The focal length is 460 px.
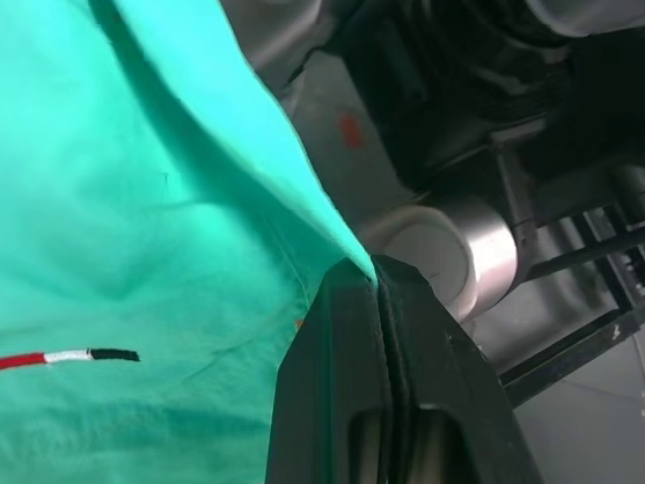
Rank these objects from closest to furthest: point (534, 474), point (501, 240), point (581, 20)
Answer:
point (534, 474), point (581, 20), point (501, 240)

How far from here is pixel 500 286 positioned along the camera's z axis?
1.040 ft

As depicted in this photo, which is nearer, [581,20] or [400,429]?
[400,429]

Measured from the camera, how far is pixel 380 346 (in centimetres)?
6.9

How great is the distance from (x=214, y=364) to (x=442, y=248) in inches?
9.25

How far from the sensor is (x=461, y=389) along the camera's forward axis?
0.205 ft

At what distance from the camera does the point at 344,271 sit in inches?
3.36

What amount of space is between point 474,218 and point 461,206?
14 millimetres

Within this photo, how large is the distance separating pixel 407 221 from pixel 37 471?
0.27 meters

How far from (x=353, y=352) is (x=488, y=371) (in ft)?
0.06

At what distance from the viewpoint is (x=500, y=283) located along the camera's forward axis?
0.32 metres

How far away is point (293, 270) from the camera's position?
0.11m

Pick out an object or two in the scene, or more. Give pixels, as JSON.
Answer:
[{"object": "cloth hem", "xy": [306, 217]}]

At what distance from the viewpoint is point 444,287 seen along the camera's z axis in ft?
1.04

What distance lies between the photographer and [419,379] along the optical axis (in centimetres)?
6.3

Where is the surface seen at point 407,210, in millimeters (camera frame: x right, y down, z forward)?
(65, -25, 350)

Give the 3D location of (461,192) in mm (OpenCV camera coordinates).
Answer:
(104, -37, 338)

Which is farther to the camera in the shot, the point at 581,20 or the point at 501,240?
the point at 501,240
